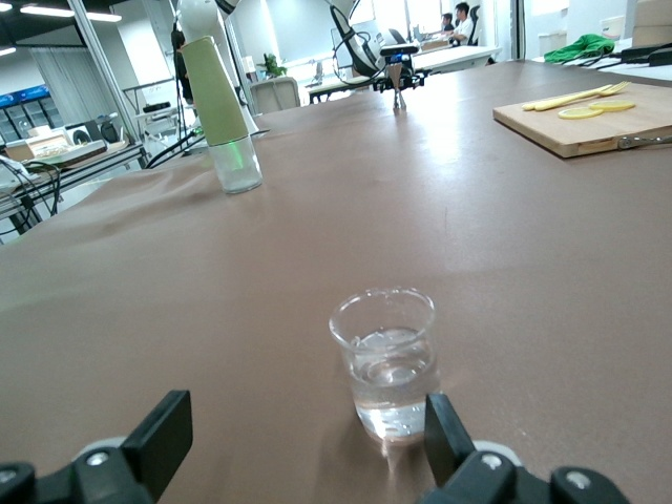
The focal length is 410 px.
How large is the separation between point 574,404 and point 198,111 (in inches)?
24.65

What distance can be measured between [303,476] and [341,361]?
7.6cm

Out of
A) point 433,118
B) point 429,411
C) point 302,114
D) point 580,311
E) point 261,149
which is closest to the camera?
point 429,411

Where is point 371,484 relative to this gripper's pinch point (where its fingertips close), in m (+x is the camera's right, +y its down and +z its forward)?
(0.025, 0.040, 0.010)

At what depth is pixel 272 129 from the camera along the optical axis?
4.315ft

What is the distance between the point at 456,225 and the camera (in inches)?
15.35

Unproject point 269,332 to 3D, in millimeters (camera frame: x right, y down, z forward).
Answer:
(-50, 57, 294)

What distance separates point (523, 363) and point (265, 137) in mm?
1109

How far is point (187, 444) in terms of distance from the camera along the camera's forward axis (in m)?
0.146

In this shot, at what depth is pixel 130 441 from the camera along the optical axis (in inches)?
4.50

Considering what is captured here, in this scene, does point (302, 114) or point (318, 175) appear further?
point (302, 114)

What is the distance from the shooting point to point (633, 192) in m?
0.371

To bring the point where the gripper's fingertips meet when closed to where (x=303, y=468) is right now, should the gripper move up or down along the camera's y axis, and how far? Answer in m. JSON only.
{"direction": "down", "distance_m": 0.040}

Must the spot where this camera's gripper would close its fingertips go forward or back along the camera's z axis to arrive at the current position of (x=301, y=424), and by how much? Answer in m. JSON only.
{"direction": "forward", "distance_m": 0.048}

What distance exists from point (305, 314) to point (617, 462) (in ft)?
0.666

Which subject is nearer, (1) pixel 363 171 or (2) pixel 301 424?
(2) pixel 301 424

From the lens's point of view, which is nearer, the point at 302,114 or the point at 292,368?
the point at 292,368

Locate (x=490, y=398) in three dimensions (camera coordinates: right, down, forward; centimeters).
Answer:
(7.6, 7.2, 20.1)

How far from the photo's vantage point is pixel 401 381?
7.61 inches

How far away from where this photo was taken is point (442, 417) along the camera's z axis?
0.129 m

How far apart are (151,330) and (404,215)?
0.885 feet

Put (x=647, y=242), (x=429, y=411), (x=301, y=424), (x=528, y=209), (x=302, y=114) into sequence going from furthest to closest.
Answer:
(x=302, y=114)
(x=528, y=209)
(x=647, y=242)
(x=301, y=424)
(x=429, y=411)

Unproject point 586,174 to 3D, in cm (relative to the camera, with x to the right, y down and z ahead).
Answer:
(26.6, -8.5, 43.3)

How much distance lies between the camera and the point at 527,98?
0.882m

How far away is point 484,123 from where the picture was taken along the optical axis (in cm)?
75.3

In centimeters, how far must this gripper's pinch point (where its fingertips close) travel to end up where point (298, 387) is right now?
7.6

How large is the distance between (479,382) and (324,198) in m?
0.379
